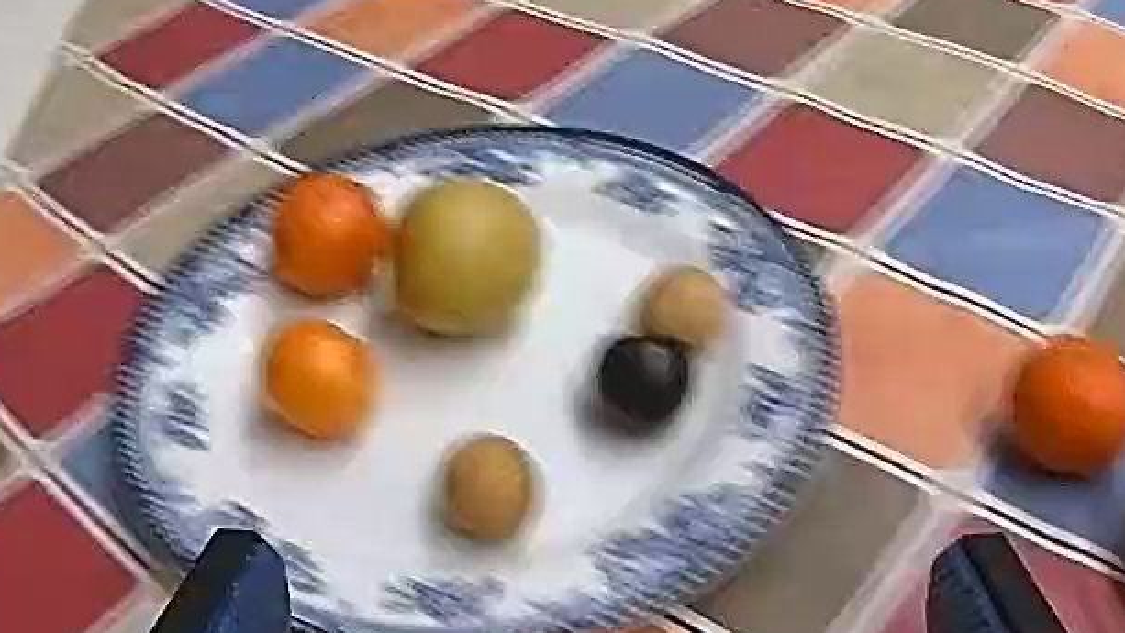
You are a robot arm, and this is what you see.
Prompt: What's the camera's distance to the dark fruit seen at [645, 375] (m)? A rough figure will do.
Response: Around 0.31 metres.

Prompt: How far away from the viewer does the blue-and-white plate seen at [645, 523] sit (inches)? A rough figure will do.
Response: Around 11 inches.

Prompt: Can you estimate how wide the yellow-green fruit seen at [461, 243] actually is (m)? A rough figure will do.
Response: Around 0.04 metres.

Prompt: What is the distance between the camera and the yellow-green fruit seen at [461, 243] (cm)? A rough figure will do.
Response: Around 33 centimetres.

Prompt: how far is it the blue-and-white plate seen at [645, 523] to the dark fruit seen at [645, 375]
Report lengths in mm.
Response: Around 42 millimetres.

